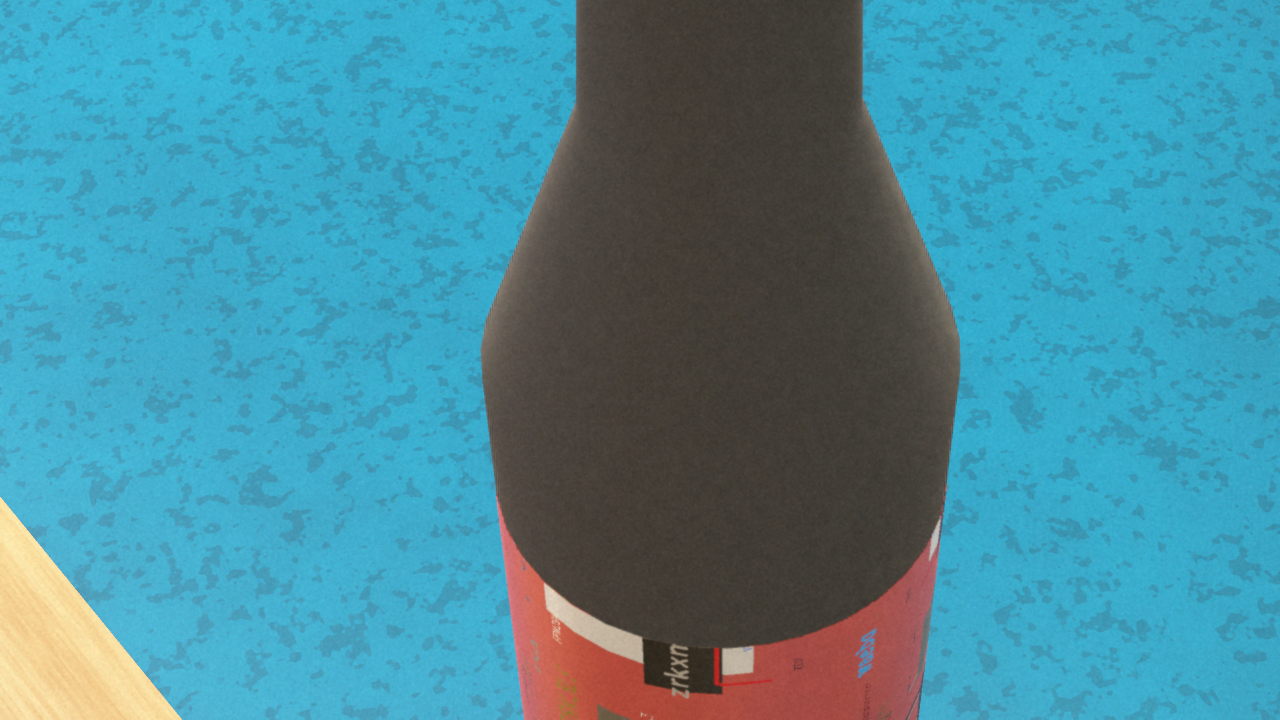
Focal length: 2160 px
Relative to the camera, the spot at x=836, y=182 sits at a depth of 234 millimetres.
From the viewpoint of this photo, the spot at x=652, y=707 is 279 millimetres away.
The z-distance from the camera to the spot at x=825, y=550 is 256 millimetres.
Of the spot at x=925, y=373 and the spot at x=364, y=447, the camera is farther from the spot at x=364, y=447.
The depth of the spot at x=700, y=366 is 240 millimetres.
